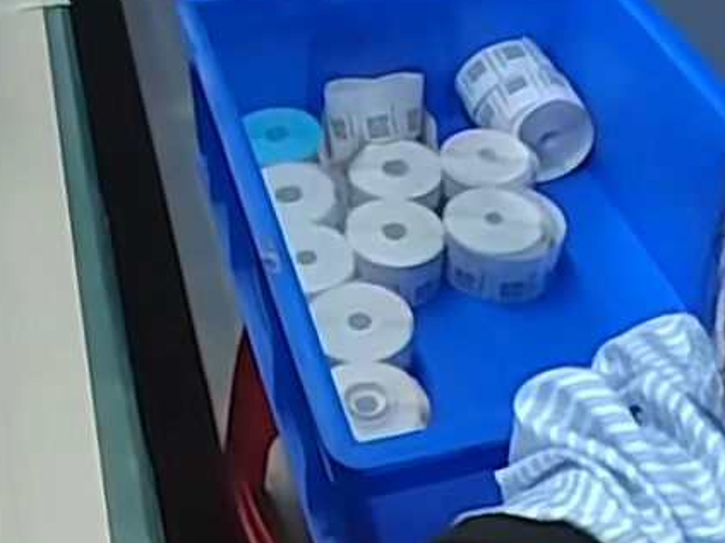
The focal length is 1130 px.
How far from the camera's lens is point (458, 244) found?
0.762m

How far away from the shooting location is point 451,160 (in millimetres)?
804

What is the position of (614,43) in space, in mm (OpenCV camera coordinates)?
(182, -167, 850)

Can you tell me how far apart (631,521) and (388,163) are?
19.82 inches

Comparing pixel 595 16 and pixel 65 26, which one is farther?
pixel 595 16

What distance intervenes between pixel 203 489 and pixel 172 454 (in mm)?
54

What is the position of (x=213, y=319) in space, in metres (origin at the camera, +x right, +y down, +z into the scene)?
(-0.219, 0.071, 1.652)

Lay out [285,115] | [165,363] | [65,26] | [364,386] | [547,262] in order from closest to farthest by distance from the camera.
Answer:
1. [65,26]
2. [364,386]
3. [547,262]
4. [285,115]
5. [165,363]

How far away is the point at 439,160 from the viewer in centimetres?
80.1

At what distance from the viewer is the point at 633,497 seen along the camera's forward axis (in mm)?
332

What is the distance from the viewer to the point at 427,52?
0.854 metres

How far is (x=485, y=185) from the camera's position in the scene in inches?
31.04

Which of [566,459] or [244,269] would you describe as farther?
[244,269]

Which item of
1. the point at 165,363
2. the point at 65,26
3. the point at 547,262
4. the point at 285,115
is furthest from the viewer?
the point at 165,363

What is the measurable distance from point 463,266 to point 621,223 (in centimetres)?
12.3

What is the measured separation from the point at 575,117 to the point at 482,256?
5.94 inches

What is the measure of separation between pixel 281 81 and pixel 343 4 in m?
0.074

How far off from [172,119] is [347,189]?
95.7cm

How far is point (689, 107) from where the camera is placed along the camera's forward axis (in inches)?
33.49

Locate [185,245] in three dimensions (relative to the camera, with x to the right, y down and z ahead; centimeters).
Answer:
(-25.8, -3.7, 163.9)

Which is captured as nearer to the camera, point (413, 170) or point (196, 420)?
point (413, 170)

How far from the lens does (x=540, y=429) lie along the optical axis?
358mm

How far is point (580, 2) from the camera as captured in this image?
0.850m
